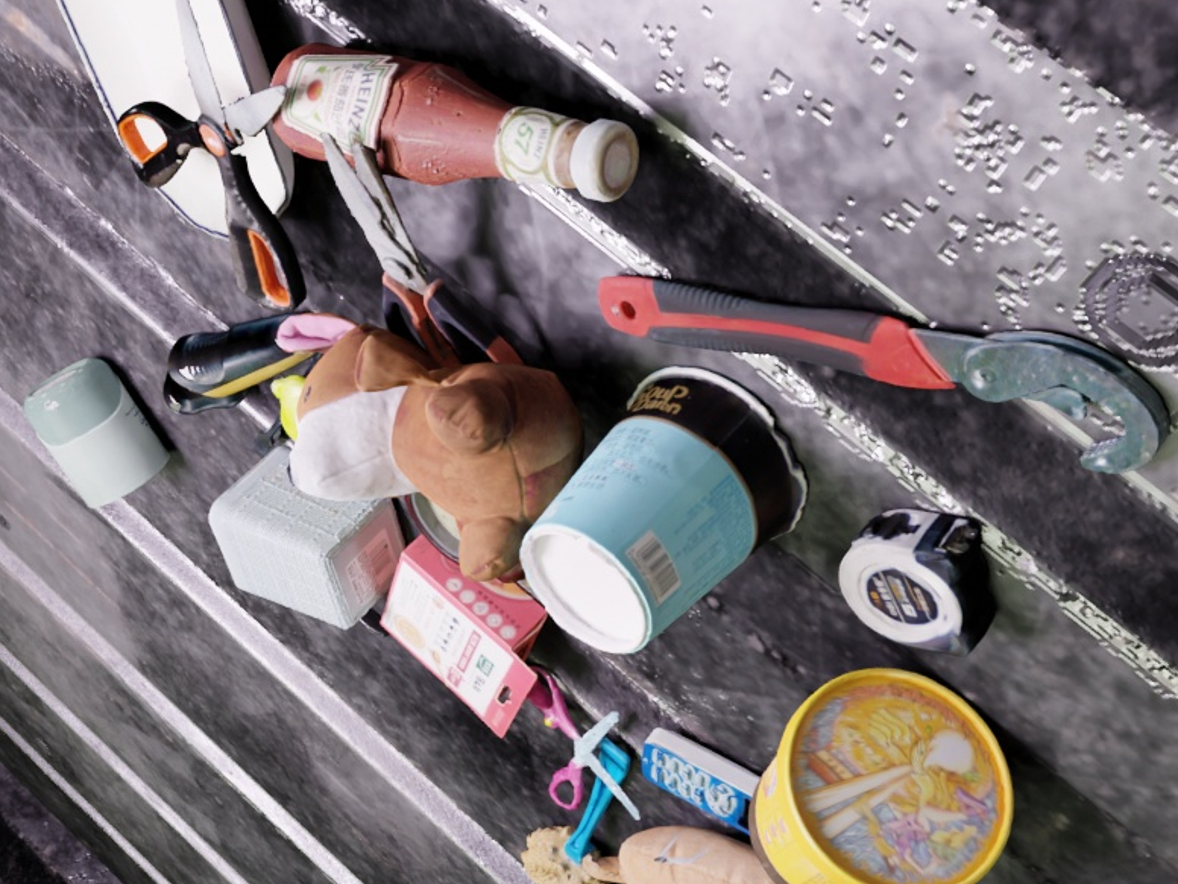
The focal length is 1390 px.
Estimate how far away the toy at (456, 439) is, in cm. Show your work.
Opposite edges: (310, 371), (554, 497)
True size ~ 15.1 cm
Apparent size = sqrt((554 - 310)**2 + (497 - 371)**2) = 275 px
Distance from the camera = focal length * true size / apparent size = 1390 * 15.1 / 275 = 76.3 cm
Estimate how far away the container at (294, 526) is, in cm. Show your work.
Opposite edges: (215, 500), (387, 591)
True size ~ 14.2 cm
Apparent size = sqrt((387 - 215)**2 + (591 - 500)**2) = 195 px
Distance from the camera = focal length * true size / apparent size = 1390 * 14.2 / 195 = 101.2 cm
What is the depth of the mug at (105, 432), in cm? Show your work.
Opposite edges: (56, 372), (133, 491)
True size ~ 12.1 cm
Apparent size = sqrt((133 - 56)**2 + (491 - 372)**2) = 142 px
Distance from the camera = focal length * true size / apparent size = 1390 * 12.1 / 142 = 118.4 cm
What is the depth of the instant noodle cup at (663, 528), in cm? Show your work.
Opposite edges: (535, 598), (769, 410)
True size ~ 15.1 cm
Apparent size = sqrt((769 - 535)**2 + (598 - 410)**2) = 300 px
Distance from the camera = focal length * true size / apparent size = 1390 * 15.1 / 300 = 70.0 cm
